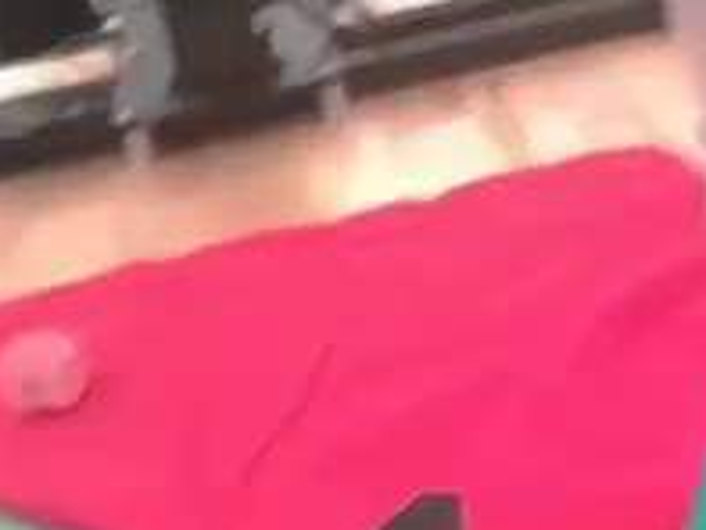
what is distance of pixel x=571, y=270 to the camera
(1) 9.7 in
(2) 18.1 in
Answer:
(2)
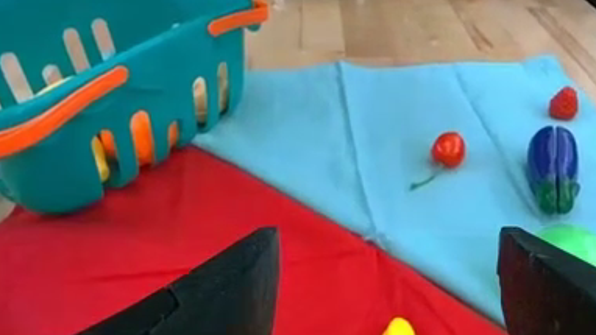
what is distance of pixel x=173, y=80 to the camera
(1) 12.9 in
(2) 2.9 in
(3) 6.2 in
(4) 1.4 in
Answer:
(1)
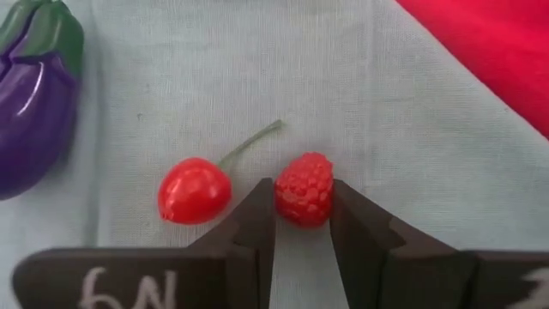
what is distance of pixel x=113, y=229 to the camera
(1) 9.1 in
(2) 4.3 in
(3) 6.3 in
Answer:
(2)
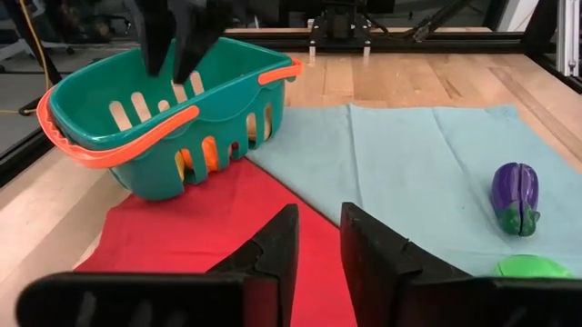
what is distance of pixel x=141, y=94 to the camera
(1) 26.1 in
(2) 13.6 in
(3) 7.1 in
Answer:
(2)
